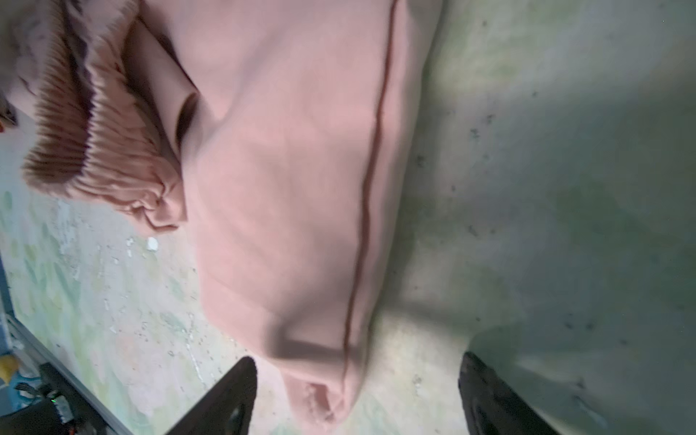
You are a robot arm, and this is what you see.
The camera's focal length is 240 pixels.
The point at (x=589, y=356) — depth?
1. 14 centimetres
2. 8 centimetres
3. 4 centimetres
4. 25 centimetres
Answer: 2.
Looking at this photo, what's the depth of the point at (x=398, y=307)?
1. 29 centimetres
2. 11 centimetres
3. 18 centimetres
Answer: 2.
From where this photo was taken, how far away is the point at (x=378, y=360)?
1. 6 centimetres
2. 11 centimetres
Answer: 2.
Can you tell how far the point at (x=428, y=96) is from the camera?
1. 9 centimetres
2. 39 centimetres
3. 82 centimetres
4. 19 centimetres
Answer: 1.
